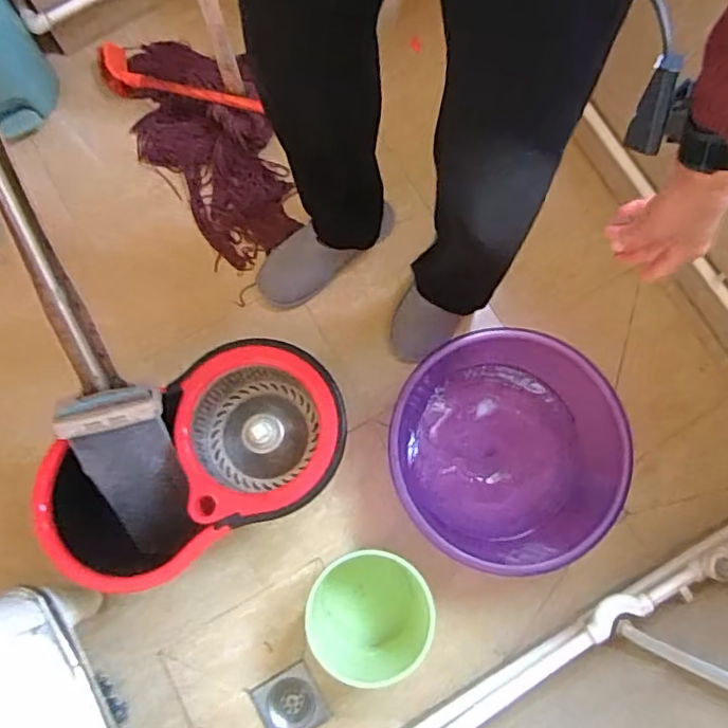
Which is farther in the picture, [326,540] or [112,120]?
[112,120]

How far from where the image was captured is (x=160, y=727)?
0.929 meters

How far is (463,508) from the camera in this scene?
3.225 feet

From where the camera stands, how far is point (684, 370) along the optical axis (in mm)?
1125

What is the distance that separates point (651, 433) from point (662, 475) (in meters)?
0.078

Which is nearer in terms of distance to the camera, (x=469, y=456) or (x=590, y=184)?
(x=469, y=456)

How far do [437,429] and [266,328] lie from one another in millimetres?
354

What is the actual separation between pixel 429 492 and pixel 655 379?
49.6cm

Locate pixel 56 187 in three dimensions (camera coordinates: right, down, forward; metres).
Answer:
(-0.579, -0.332, 1.142)

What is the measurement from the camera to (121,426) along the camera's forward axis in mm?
783

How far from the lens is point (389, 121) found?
88.6cm

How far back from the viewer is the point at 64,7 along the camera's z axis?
1063 millimetres

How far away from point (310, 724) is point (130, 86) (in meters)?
1.136

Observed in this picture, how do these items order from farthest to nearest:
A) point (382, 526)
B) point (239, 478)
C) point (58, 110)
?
1. point (58, 110)
2. point (382, 526)
3. point (239, 478)

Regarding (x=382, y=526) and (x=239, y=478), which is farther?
(x=382, y=526)

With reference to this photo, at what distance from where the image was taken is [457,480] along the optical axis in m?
1.006

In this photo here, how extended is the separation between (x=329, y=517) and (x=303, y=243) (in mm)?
492

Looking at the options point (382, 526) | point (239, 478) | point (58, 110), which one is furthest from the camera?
point (58, 110)

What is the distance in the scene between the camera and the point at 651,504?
1.092 meters

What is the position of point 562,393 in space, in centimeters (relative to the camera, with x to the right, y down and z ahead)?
(35.0, 5.1, 106.8)

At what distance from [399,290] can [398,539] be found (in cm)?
43.4

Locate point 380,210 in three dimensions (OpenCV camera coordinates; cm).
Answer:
(2.9, -27.5, 108.2)

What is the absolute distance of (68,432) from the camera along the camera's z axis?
757 mm
